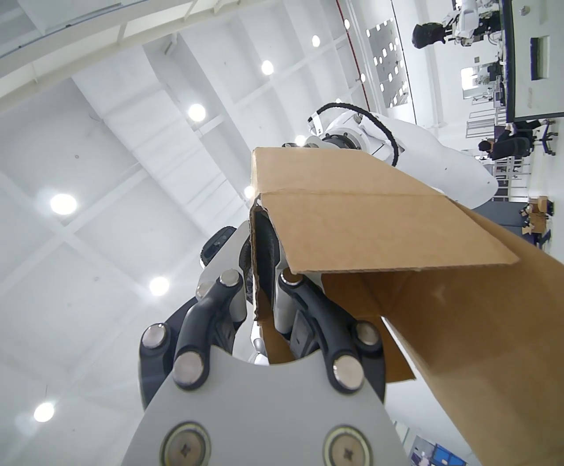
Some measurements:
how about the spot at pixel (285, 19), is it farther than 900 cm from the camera no
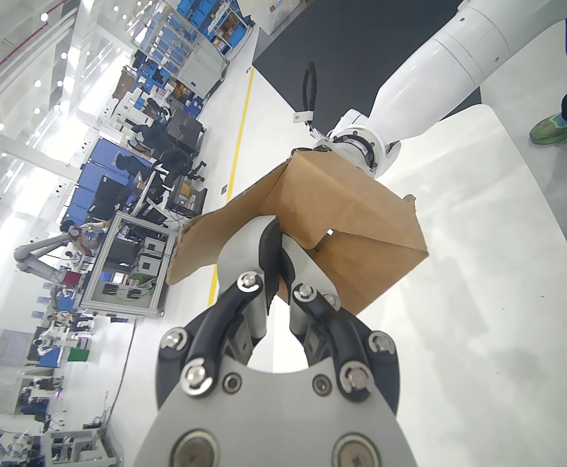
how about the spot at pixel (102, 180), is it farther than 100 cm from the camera yes
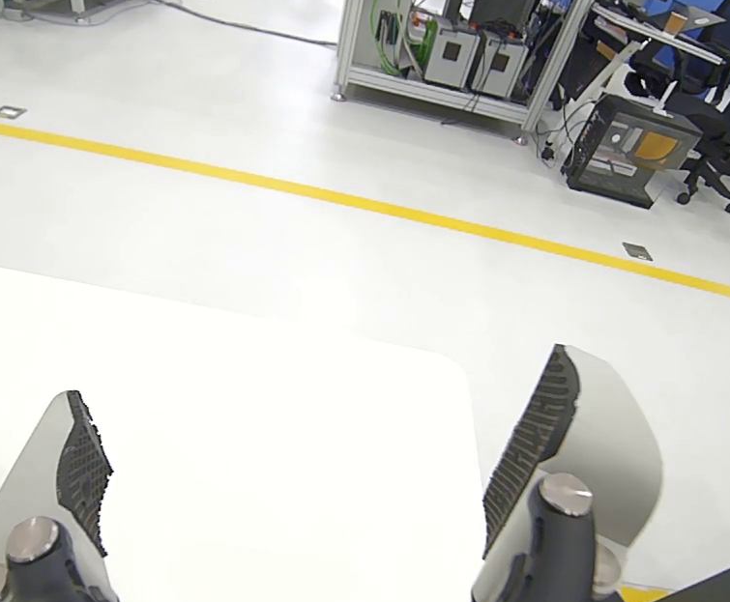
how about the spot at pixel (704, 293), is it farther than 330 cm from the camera no
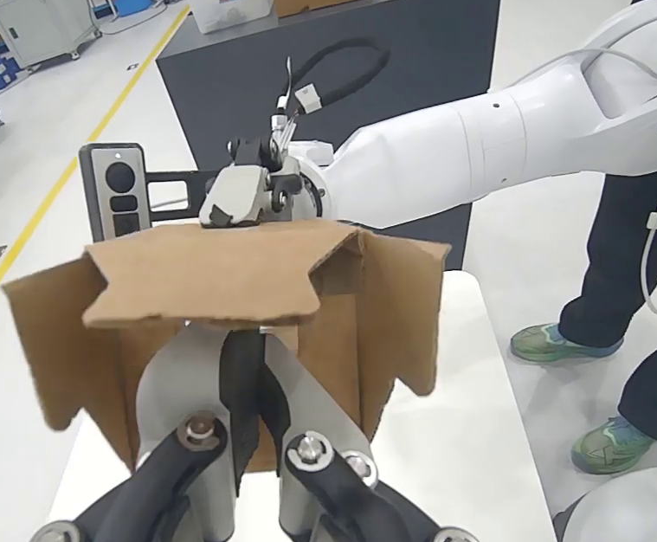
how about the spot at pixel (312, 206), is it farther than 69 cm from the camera no
